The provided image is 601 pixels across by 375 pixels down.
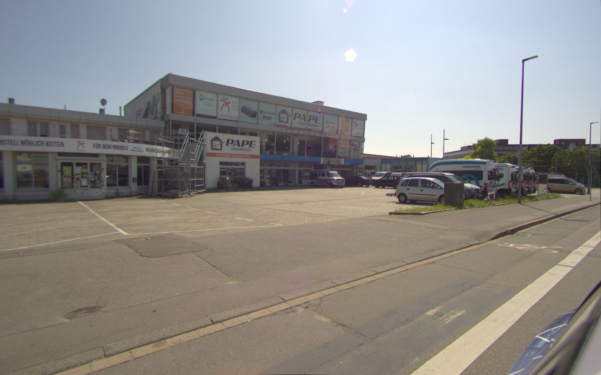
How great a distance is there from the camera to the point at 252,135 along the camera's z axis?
136 ft

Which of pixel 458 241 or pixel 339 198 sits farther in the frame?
pixel 339 198

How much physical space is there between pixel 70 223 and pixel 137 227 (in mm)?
3144

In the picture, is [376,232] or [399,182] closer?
[376,232]

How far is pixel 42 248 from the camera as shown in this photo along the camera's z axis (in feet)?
23.1

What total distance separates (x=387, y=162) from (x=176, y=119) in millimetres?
33027

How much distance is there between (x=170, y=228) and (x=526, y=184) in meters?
26.1

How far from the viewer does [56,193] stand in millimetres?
18540

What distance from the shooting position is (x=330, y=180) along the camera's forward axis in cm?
3891

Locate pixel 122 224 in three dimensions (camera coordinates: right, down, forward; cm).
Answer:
(-624, 140, 1117)

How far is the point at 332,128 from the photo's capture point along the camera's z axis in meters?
44.4

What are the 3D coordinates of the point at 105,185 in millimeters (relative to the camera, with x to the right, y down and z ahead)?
(-13345, 89, 21715)

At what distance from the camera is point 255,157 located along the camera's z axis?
114 ft

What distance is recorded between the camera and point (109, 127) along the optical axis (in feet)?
93.5

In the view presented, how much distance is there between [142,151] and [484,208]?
22534 mm

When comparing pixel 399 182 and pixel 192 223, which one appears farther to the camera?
pixel 399 182

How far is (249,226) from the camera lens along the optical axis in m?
10.4

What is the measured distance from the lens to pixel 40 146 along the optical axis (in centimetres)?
1886

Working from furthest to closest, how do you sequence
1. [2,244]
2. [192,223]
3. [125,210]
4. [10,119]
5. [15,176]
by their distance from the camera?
[10,119], [15,176], [125,210], [192,223], [2,244]

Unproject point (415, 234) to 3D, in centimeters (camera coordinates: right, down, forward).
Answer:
(328, 133, 853)

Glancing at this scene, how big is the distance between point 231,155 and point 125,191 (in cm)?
1211

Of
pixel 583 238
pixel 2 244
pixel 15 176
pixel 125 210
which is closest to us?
pixel 2 244

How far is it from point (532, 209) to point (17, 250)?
20905 mm
